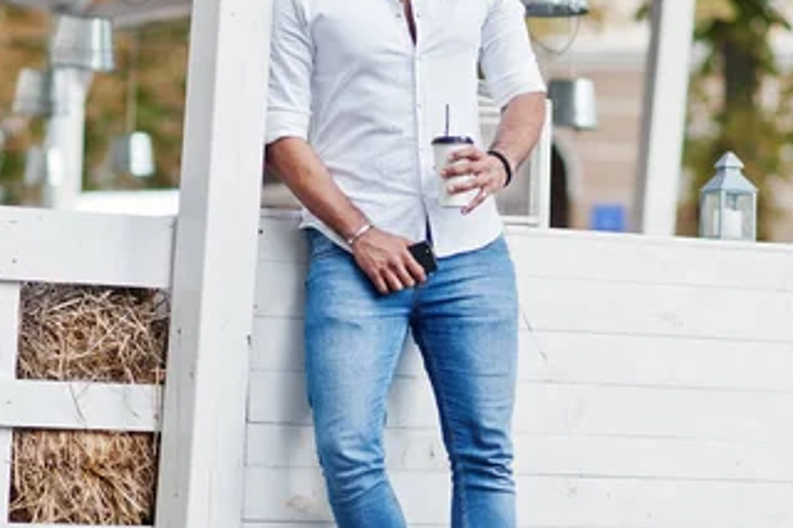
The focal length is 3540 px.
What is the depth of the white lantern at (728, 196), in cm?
1002.1
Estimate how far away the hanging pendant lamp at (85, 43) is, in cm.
1817.2
